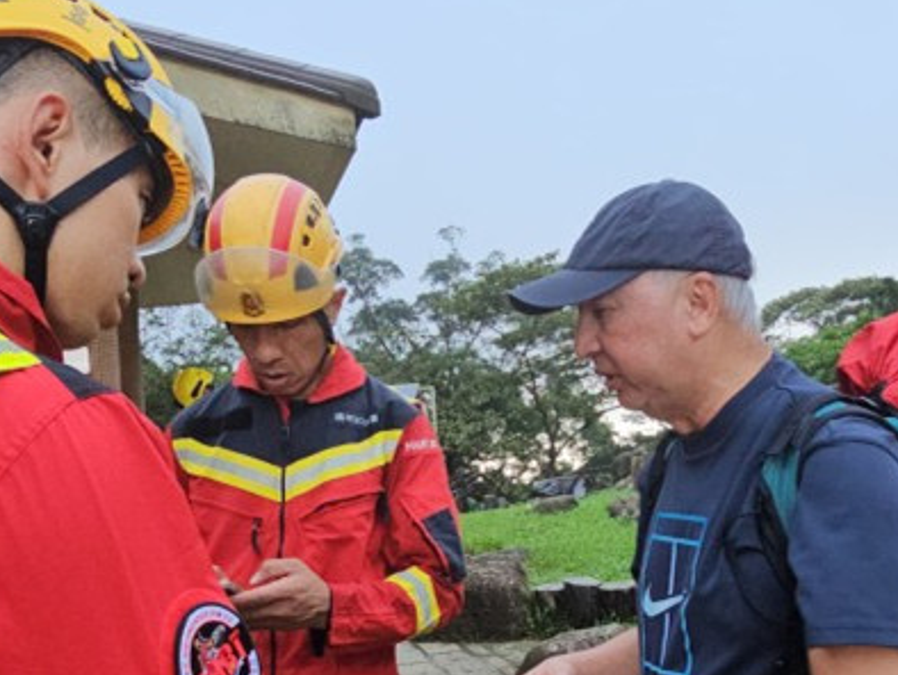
**Question:** Looking at the picture, what's the actual width of the red rescue jacket at (329, 502)?
Options: 2.3 meters | 1.4 meters | 0.8 meters | 0.5 meters
**Answer:** 0.5 meters

**Question:** i need the depth for the navy baseball cap at (643, 245)
Options: 1.3 meters | 2.6 meters
**Answer:** 1.3 meters

**Question:** Compute the depth of the yellow safety helmet at (64, 33) in camera coordinates.
Options: 1.9 meters | 0.9 meters
**Answer:** 0.9 meters

**Question:** Give me the direct distance from the navy baseball cap at (643, 245) to the red rescue jacket at (329, 502).
Options: 0.7 meters | 0.4 meters
**Answer:** 0.7 meters

**Question:** Report the depth value at the red rescue jacket at (329, 502).
Options: 1.7 meters | 7.8 meters | 3.7 meters | 0.8 meters
**Answer:** 1.7 meters

